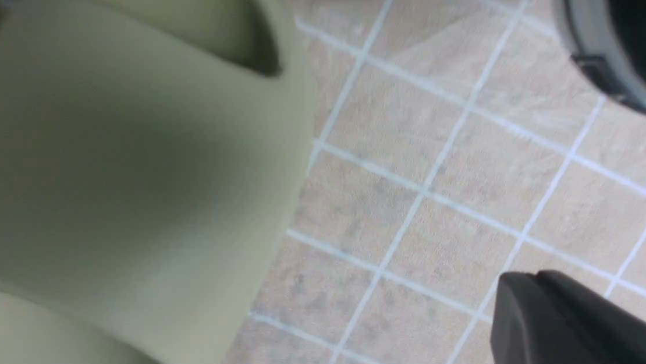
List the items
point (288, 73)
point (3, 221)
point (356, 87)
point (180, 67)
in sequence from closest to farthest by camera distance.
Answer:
1. point (3, 221)
2. point (180, 67)
3. point (288, 73)
4. point (356, 87)

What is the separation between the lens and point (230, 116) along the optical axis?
0.526 feet

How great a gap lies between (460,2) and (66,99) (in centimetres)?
14.9

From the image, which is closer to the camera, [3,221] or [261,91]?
[3,221]

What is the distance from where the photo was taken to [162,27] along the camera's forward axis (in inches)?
7.27

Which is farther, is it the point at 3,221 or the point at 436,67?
the point at 436,67

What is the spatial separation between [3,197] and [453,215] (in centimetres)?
16.2

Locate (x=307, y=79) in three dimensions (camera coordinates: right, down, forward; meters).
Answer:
(-0.006, -0.038, 0.193)

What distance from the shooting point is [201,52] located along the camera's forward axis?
0.16 meters

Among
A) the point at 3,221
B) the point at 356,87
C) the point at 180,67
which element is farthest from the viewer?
the point at 356,87

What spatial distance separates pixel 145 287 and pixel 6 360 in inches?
3.64

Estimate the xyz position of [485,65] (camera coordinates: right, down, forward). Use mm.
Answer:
(65, -47, 214)

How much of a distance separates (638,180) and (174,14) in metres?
0.20

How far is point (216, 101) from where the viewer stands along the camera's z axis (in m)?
0.16

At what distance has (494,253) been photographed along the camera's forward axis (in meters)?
0.23

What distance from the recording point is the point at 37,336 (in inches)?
7.57

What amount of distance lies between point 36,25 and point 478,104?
6.28 inches

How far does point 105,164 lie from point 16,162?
2.2 centimetres

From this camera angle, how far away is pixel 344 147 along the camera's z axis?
21.3 cm

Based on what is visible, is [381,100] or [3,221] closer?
[3,221]

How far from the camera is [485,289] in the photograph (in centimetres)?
22.8

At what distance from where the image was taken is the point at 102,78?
147mm

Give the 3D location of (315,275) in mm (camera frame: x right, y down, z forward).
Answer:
(-3, 39, 220)
